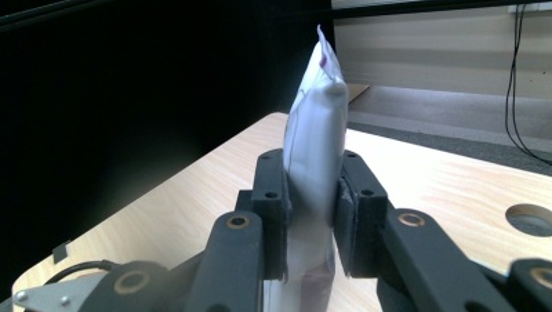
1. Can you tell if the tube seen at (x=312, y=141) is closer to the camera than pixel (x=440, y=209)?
yes
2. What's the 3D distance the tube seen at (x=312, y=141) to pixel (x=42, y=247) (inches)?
roughly 55.8 in
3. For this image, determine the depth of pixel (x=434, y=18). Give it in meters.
roughly 1.339 m
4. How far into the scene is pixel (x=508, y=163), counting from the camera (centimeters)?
roughly 134.1 cm
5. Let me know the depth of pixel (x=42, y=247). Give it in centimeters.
roughly 113.0 cm
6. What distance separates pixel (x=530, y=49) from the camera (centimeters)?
roughly 116.4 cm
